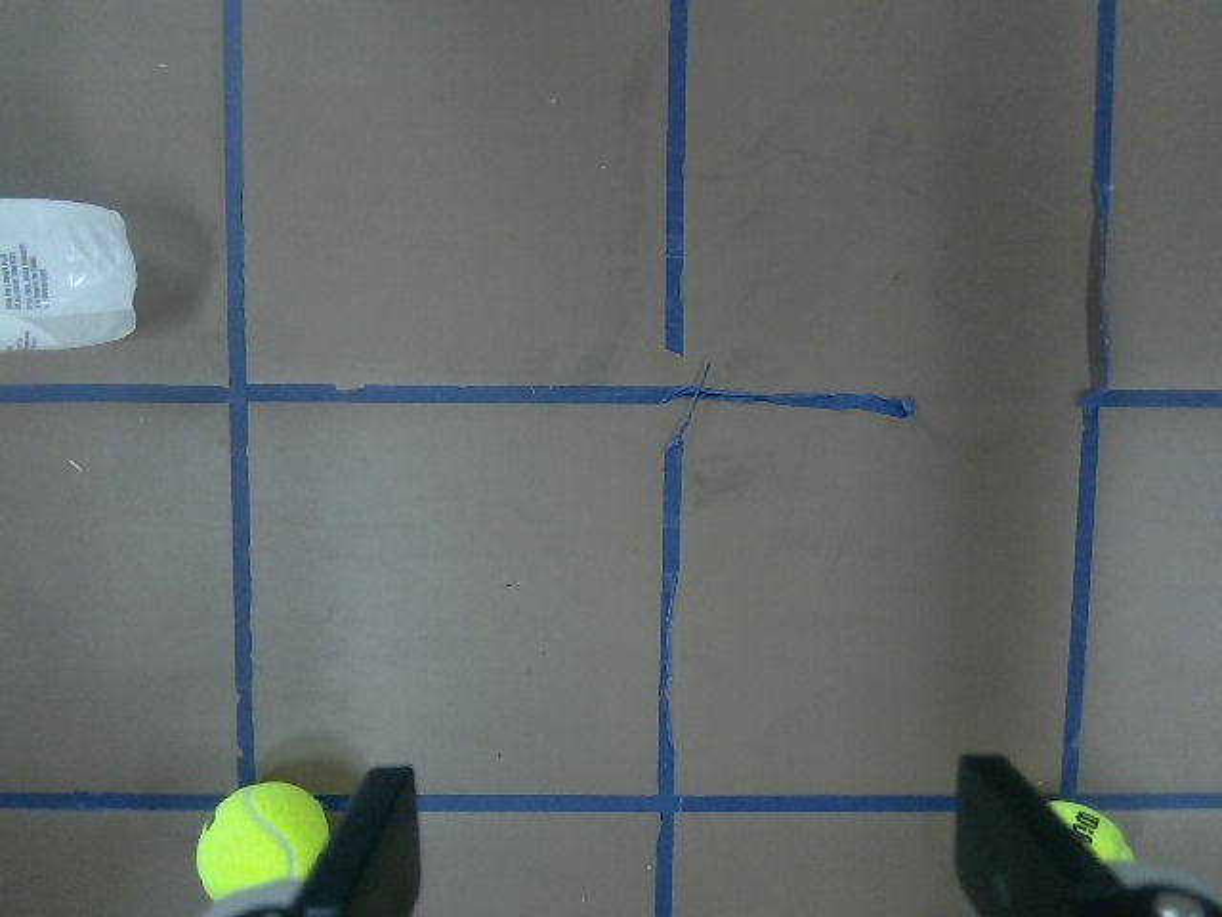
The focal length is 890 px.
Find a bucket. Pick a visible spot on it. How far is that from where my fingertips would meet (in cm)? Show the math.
Where the fingertips would meet: at (680, 780), depth ≈ 16.0 cm
Bucket: at (67, 279), depth ≈ 42.1 cm
Forward = object depth - fingertip depth = 42.1 - 16.0 = 26.1 cm
Right of the fingertips ≈ -27.2 cm
Down from the fingertips ≈ -14.5 cm
Straight-line distance = √(forward² + right² + down²) = √(26.1² + (-27.2)² + (-14.5)²) = 40.4 cm
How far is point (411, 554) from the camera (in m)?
0.50
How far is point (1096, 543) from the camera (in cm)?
50.7
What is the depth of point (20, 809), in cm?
51.1
